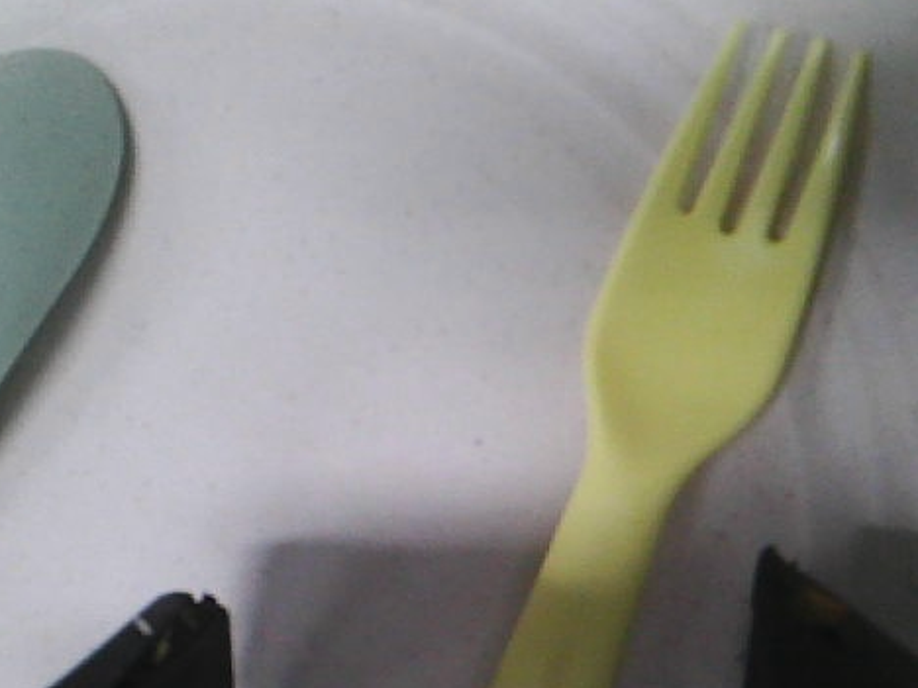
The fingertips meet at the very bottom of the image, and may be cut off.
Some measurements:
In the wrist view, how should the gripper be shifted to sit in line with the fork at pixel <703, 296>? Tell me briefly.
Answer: About 27 mm to the right and 39 mm up.
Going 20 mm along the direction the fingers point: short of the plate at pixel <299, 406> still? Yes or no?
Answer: Yes.
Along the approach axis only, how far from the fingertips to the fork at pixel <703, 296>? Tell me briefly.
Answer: Still 23 mm.
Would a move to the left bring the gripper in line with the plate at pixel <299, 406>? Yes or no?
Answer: Yes.
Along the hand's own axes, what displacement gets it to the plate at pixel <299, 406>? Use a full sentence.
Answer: It's 27 mm to the left, 20 mm up and 31 mm forward.
